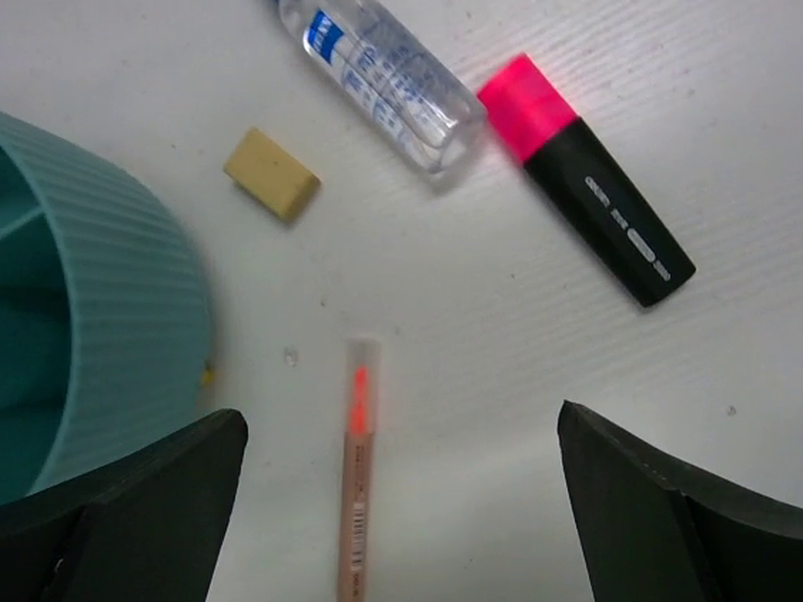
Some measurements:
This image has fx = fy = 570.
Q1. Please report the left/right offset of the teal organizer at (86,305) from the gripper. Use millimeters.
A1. 83 millimeters to the left

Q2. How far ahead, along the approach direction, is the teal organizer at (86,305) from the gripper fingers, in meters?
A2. About 0.023 meters

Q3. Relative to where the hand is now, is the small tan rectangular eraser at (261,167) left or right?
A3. Left

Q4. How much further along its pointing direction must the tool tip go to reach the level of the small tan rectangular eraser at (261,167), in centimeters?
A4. About 12.0 centimeters

